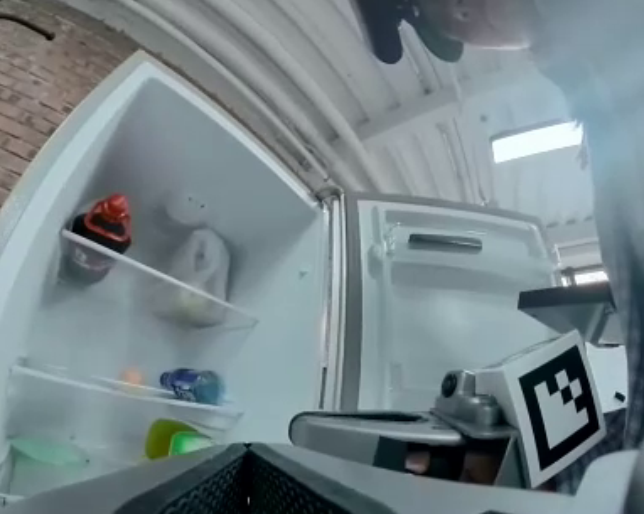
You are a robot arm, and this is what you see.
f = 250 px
Estimate the real-world distance between the point at column 334, row 91 and the point at column 182, row 351. A rough figure will do. 1876 mm
Next: the point at column 250, row 167 or the point at column 182, row 351, which is closer to the camera? The point at column 250, row 167
Relative to the camera, is the point at column 27, row 310 nearer than the point at column 376, row 437? Yes or no? No
